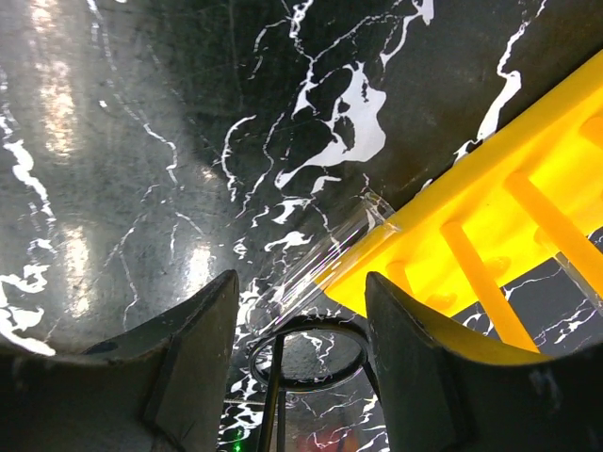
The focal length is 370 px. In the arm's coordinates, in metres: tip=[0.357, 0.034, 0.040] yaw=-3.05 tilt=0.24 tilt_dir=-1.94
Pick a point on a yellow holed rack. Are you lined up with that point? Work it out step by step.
Yellow holed rack: at (529, 185)
Where the gripper would land: (293, 228)
Gap right in the image ≈ 0.091 m
Gap up in the image ≈ 0.031 m
Image right, in the arm's axes = (cos(yaw), sin(yaw)) = (cos(-3.05), sin(-3.05)) = (-0.996, -0.091)
Image up, in the arm's axes = (-sin(yaw), cos(yaw)) = (0.091, -0.996)
Move = gap right × image right + gap up × image up = 0.091 × (-0.996, -0.091) + 0.031 × (0.091, -0.996) = (-0.088, -0.039) m
Target = tip + move = (0.357, 0.034) + (-0.088, -0.039) = (0.269, -0.005) m
Length of the move = √((-0.088)² + (-0.039)²) = 0.096 m
Lined up (within 0.02 m)? 0.096 ≥ 0.02, so no
